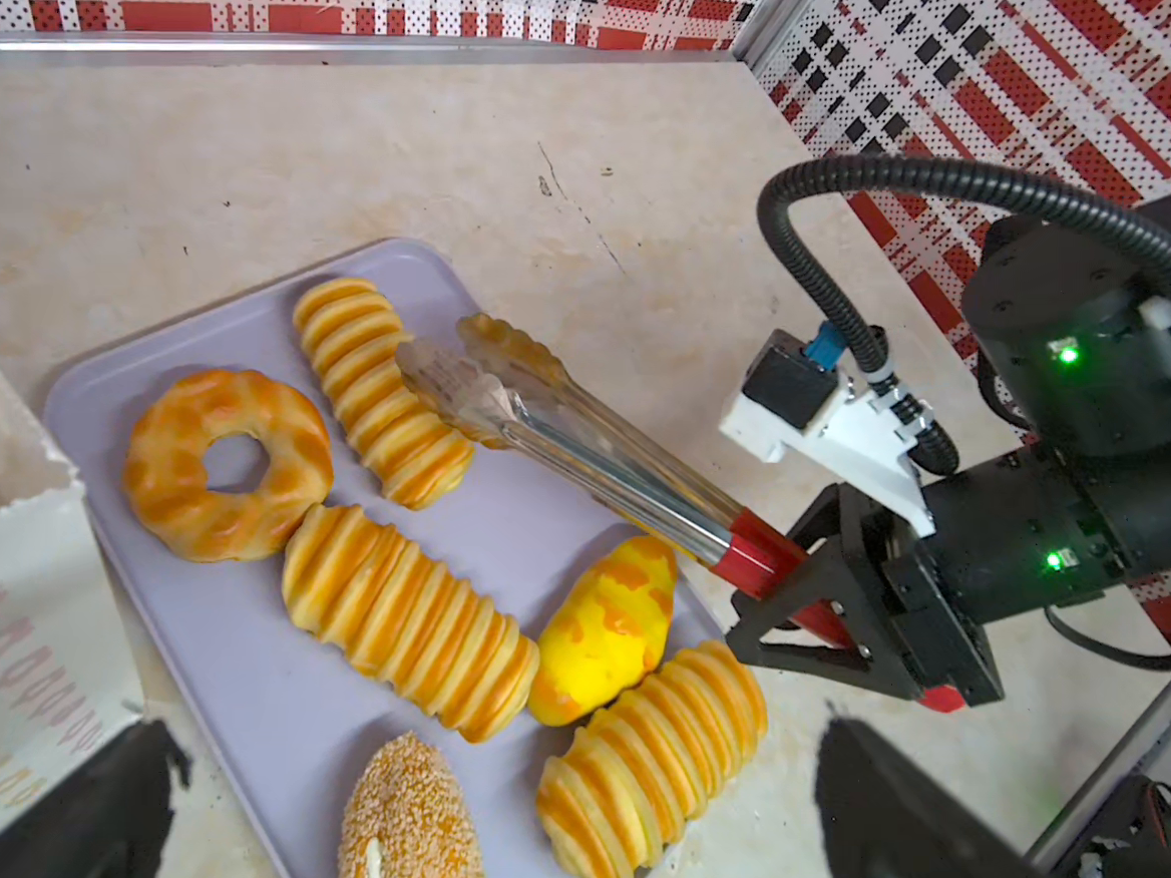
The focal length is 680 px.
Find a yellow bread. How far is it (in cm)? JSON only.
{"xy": [423, 635], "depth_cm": 33.7}
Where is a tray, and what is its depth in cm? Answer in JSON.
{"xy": [296, 723], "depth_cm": 33.6}
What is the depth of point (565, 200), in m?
0.592
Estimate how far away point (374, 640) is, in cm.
33.3
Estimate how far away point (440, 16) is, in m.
0.674
